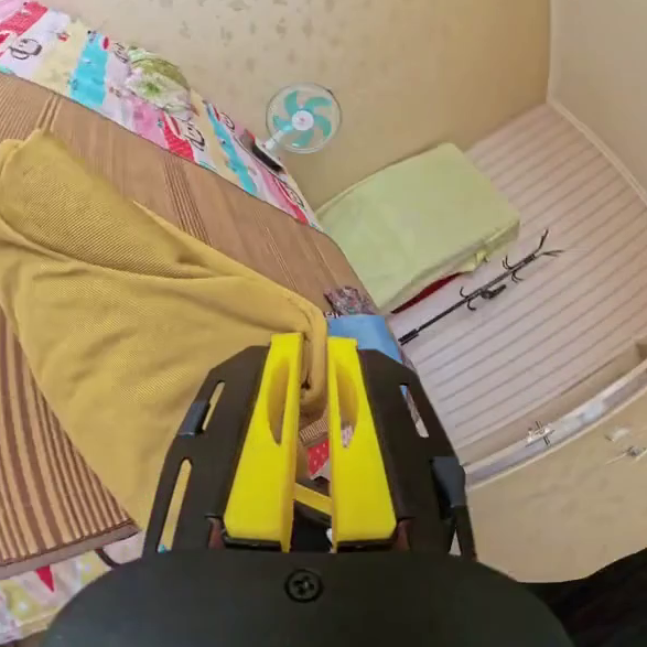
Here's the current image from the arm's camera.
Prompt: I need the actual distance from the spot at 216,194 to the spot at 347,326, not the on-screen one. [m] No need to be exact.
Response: It comes to 0.5 metres.

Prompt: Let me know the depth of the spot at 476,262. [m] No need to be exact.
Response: Looks like 2.2 metres.

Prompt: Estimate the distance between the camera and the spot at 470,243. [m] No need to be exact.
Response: About 2.0 metres.

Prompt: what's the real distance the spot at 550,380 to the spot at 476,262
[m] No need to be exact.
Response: Estimated: 1.0 metres.

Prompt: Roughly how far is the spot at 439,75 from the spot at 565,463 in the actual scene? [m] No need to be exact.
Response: I get 2.3 metres.

